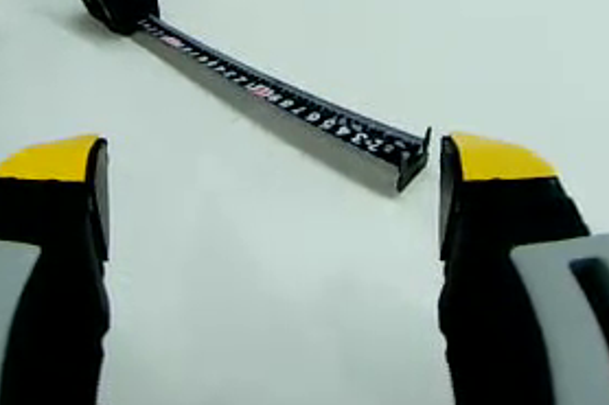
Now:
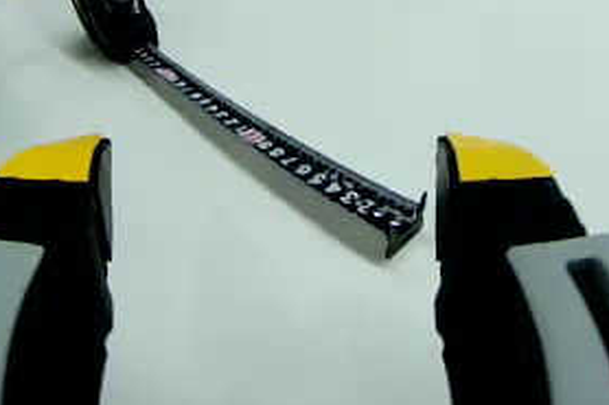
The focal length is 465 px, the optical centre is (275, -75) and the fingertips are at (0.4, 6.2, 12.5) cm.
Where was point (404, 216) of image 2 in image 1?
[413, 150]
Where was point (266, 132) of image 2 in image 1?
[274, 87]
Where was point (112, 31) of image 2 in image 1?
[116, 4]
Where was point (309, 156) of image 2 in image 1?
[318, 105]
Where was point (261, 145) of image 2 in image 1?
[271, 98]
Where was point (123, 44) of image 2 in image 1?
[127, 16]
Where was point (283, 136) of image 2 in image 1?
[291, 89]
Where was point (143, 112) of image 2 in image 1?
[150, 79]
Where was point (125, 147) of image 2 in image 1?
[137, 111]
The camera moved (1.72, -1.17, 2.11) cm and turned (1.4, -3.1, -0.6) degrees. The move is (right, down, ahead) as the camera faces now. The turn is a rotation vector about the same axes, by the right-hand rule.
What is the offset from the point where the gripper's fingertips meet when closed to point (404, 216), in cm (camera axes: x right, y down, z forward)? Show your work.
In image 1: (413, 150)
Lens distortion: too large to triangulate
Depth by eye ≈ 15.6 cm
Right of the camera ≈ 5.2 cm
Down from the camera ≈ 11.8 cm
From the fingertips = (right, down, depth) − fingertips = (5.2, 11.8, 15.6) − (0.4, 6.2, 12.5) = (4.8, 5.6, 3.1) cm
Would closing now pinch that exact spot? no
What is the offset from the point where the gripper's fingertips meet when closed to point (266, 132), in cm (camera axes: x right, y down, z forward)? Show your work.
In image 1: (274, 87)
Lens distortion: too large to triangulate
Depth by eye ≈ 23.0 cm
Right of the camera ≈ -0.5 cm
Down from the camera ≈ 11.0 cm
From the fingertips = (right, down, depth) − fingertips = (-0.5, 11.0, 23.0) − (0.4, 6.2, 12.5) = (-0.9, 4.8, 10.5) cm
Would closing now pinch that exact spot? no
